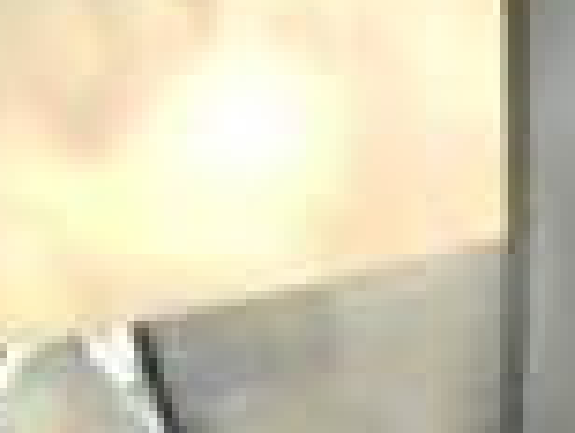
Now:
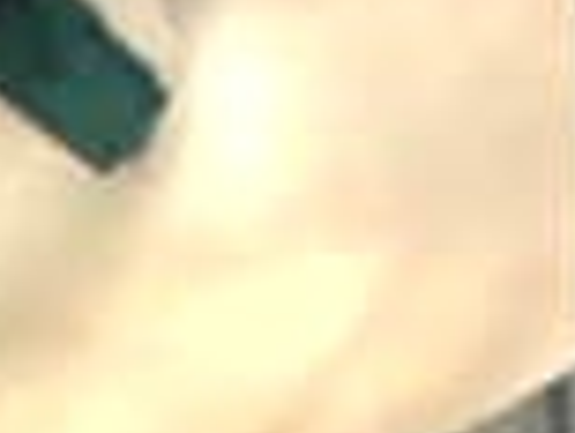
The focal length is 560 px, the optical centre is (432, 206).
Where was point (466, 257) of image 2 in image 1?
[401, 107]
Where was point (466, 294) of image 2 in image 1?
[398, 139]
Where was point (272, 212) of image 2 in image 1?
[270, 29]
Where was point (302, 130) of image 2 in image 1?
out of view
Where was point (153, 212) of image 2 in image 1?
[194, 8]
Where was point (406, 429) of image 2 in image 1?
[339, 249]
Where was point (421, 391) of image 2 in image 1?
[355, 216]
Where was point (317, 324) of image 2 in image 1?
[284, 125]
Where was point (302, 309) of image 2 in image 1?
[276, 109]
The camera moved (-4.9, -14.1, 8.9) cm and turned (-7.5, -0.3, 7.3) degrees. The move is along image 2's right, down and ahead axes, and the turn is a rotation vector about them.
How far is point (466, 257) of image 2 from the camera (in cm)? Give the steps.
In image 1: (401, 107)
Lens distortion: small
Corrected for the turn = (401, 107) rotated by (7.5, 0.3, -7.3) degrees = (386, 34)
Parallax in y = 34 − 257 = -223 px
Pixels from centre = 34 − 206 = -172 px
Depth = (focal length × move down − pixels from centre × move ahead) / parallax = (560 × (-14.1) − (-172) × 8.9) / (-223) = (-7896 − (-1530.8)) / (-223) = -6365.2 / (-223) = 28.5 cm
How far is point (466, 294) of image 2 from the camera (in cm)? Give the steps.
In image 1: (398, 139)
Lens distortion: small
Corrected for the turn = (398, 139) rotated by (7.5, 0.3, -7.3) degrees = (387, 68)
Parallax in y = 68 − 294 = -226 px
Pixels from centre = 68 − 206 = -138 px
Depth = (focal length × move down − pixels from centre × move ahead) / parallax = (560 × (-14.1) − (-138) × 8.9) / (-226) = (-7896 − (-1228.2)) / (-226) = -6667.8 / (-226) = 29.5 cm
